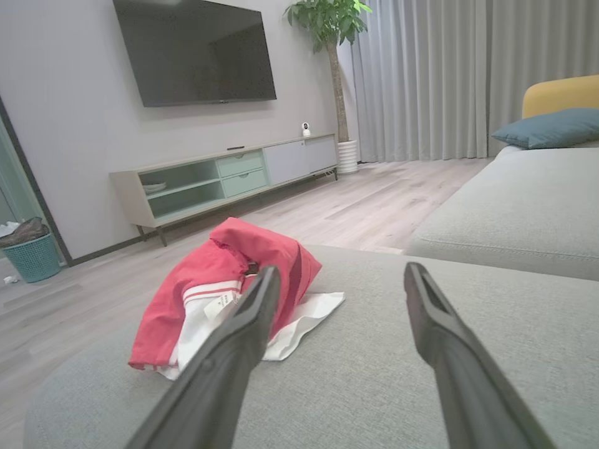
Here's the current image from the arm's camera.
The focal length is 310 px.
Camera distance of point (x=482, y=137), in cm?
Around 321 cm

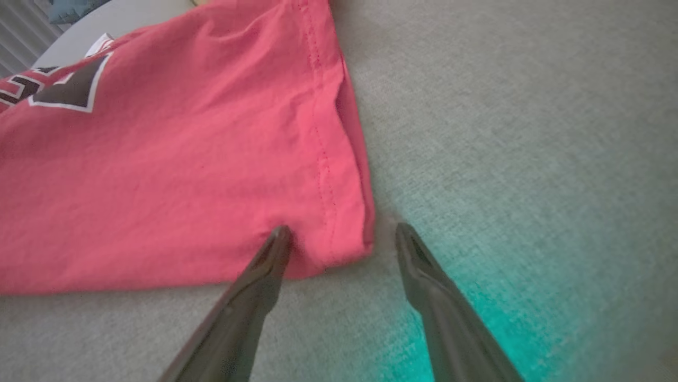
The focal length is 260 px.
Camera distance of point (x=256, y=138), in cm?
Around 13 cm

